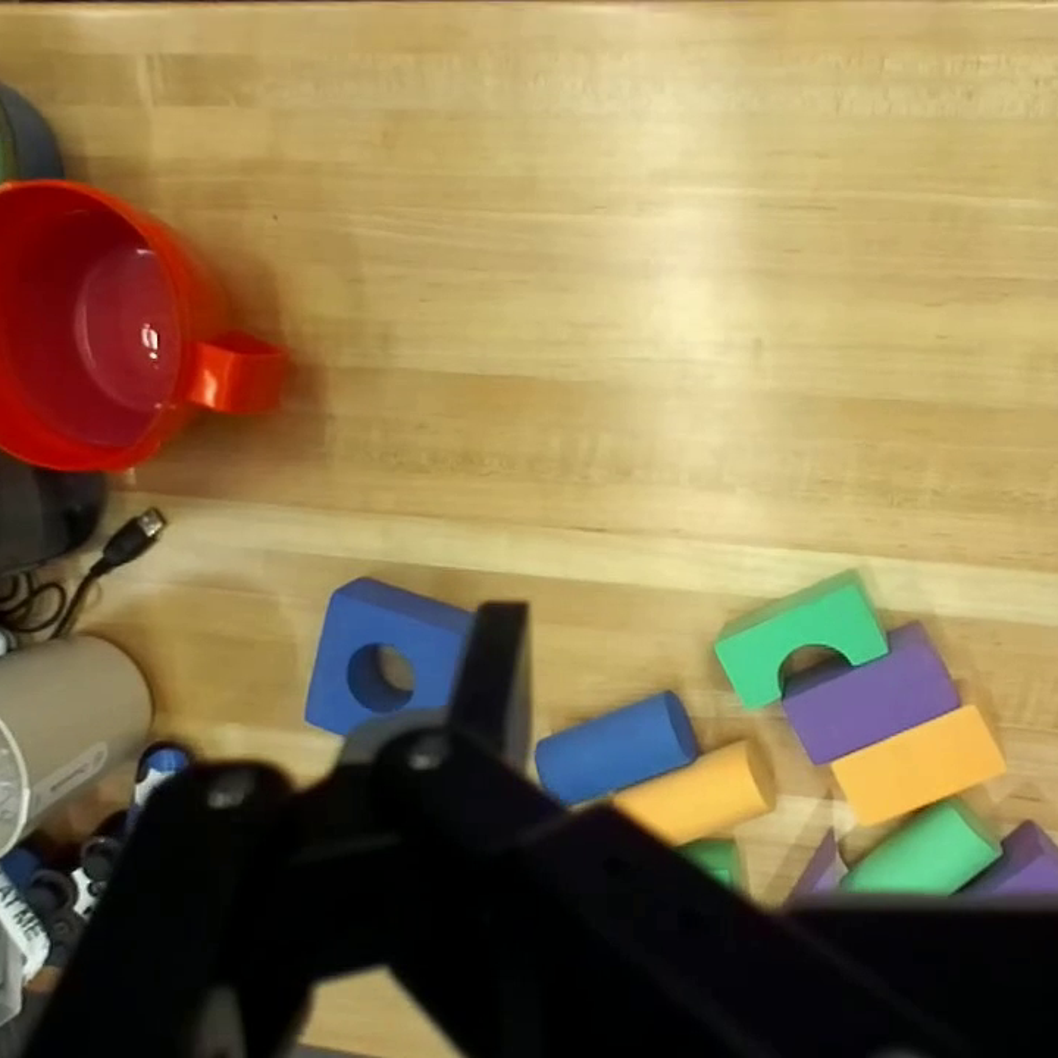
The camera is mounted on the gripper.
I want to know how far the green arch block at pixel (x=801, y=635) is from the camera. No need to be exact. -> Somewhere near 52 cm.
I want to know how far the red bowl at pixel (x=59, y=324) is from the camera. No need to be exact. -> Somewhere near 58 cm.
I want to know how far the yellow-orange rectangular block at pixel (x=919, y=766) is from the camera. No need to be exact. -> Somewhere near 51 cm.
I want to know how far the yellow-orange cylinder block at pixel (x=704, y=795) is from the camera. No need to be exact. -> Somewhere near 53 cm.
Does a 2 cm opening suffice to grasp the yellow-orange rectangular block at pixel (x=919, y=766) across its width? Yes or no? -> No.
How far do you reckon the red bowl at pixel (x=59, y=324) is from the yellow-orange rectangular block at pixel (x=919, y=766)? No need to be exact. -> I'd say 50 cm.
